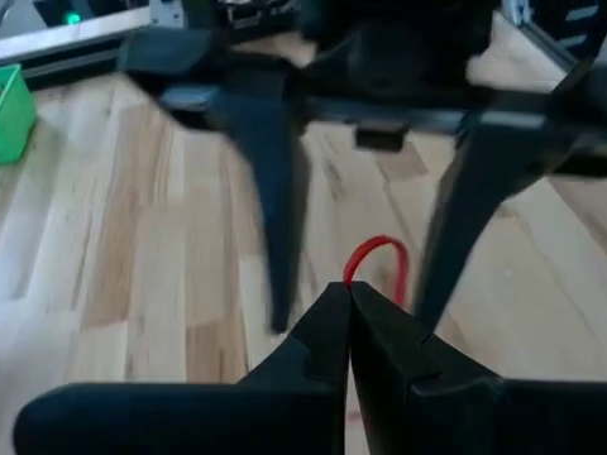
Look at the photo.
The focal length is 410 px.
The camera is separated from the surface at (297, 172) by 143 mm.
The surface at (364, 212) sits 341 mm from the camera.
distance from the surface at (297, 172) to the surface at (419, 114) is roughly 47 mm
Straight-line distance, the surface at (386, 118) to the surface at (132, 400): 130 mm.
The camera sees the surface at (386, 118) at a depth of 144 mm.
Relative to the camera, the surface at (343, 92) is deeper than the surface at (132, 400) by 109 mm.
